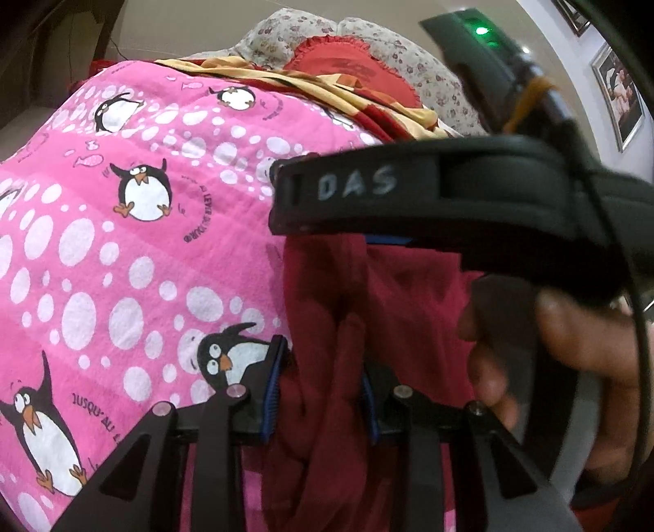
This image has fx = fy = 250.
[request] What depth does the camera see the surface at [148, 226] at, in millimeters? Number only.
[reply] 106
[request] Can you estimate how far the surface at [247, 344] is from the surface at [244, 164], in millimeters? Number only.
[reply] 127
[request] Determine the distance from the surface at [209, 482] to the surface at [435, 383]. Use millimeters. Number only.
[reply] 145
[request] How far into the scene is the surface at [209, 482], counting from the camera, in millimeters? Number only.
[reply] 40
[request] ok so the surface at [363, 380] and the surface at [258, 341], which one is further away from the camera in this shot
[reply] surface at [258, 341]
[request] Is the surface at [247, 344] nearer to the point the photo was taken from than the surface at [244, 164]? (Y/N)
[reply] Y
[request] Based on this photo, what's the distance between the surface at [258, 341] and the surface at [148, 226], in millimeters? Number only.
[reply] 83
